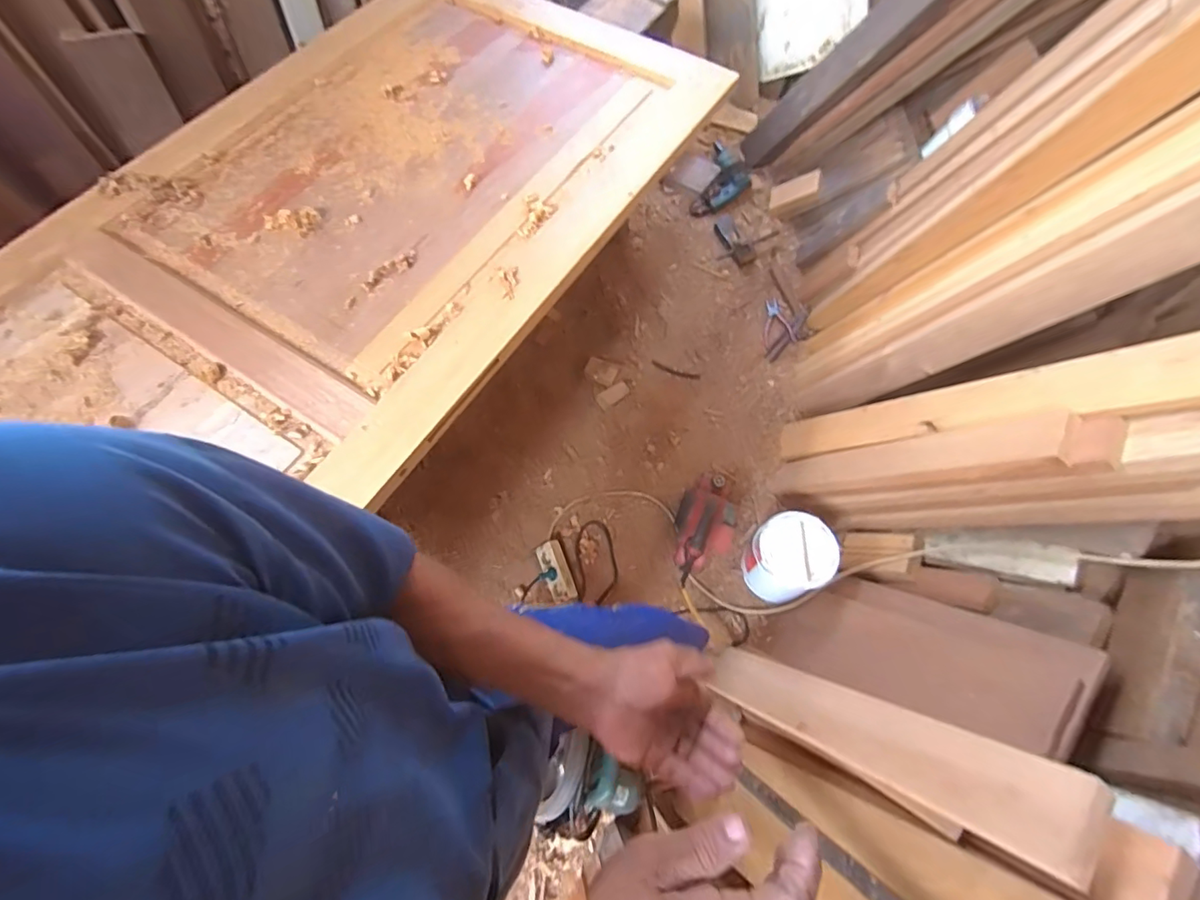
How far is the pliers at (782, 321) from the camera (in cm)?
163.2
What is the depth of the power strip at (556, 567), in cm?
133.8
